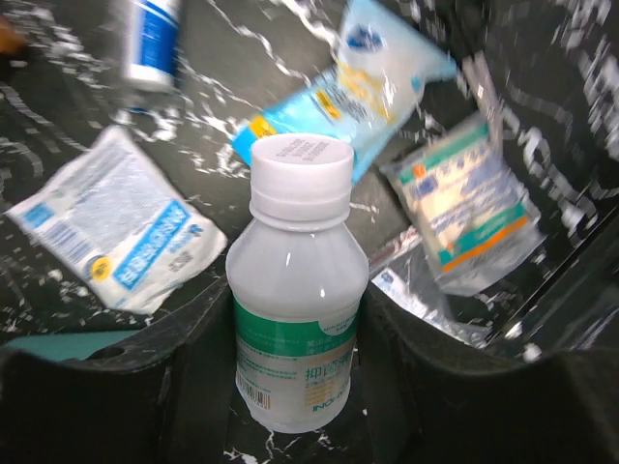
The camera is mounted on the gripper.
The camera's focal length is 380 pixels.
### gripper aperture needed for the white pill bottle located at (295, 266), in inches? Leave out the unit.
1.7

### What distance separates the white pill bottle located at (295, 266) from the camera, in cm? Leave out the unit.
10.6

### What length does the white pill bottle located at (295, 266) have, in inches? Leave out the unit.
4.0

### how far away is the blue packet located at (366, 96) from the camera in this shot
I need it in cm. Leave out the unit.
26.1

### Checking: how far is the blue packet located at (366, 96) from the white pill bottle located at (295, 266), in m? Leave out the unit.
0.193

